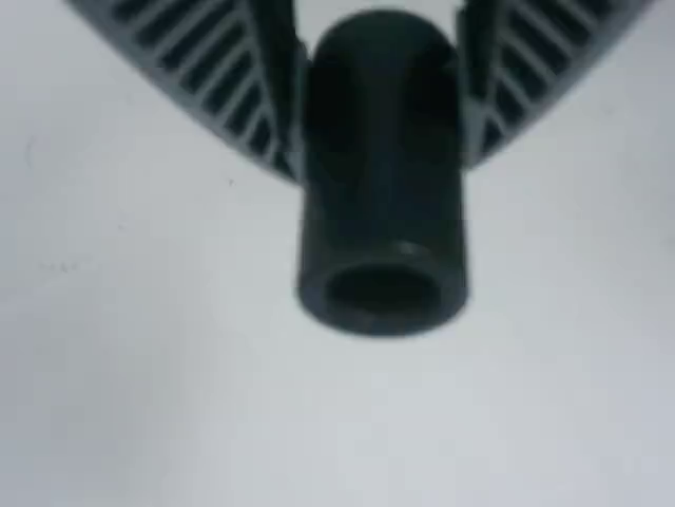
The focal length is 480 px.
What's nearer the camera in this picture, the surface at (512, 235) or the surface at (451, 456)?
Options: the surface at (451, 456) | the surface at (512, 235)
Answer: the surface at (512, 235)
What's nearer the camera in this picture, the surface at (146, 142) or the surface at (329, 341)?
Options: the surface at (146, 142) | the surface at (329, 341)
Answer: the surface at (146, 142)
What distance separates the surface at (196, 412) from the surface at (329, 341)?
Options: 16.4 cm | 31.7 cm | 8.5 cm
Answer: 8.5 cm
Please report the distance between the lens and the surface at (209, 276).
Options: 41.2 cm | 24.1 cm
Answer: 24.1 cm
